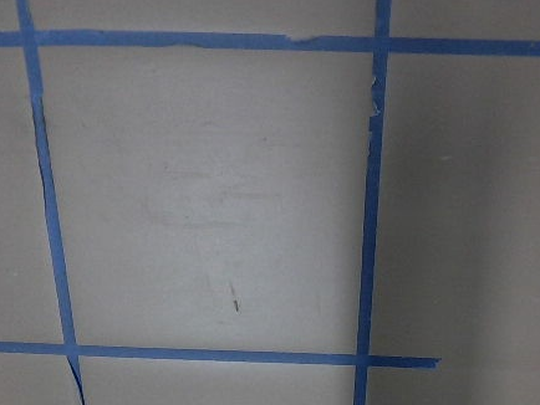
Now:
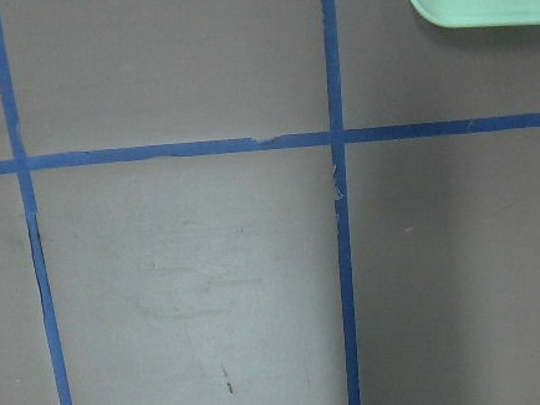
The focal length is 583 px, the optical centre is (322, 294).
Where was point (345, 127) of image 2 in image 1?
[391, 34]
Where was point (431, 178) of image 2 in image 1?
[478, 103]
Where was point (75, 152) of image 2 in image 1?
[89, 29]
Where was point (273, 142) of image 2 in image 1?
[309, 42]
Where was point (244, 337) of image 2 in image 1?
[256, 255]
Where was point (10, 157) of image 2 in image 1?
[16, 28]
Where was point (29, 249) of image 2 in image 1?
[33, 134]
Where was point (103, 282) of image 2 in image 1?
[111, 180]
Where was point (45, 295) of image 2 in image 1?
[48, 186]
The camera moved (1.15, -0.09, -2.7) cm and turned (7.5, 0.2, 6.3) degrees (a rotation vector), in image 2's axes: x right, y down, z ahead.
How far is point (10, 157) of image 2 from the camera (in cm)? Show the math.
Match in image 1: (16, 28)
Lens distortion: small
With the camera's turn undone = (16, 28) rotated by (-7.5, -0.2, -6.3) degrees = (5, 148)
Parallax in y = 148 − 157 = -9 px, too small to triangulate
Estimated depth ≈ 43.8 cm
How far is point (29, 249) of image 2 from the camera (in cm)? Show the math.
Match in image 1: (33, 134)
Lens distortion: small
With the camera's turn undone = (33, 134) rotated by (-7.5, -0.2, -6.3) degrees = (26, 245)
Parallax in y = 245 − 249 = -4 px, too small to triangulate
Estimated depth ≈ 45.4 cm
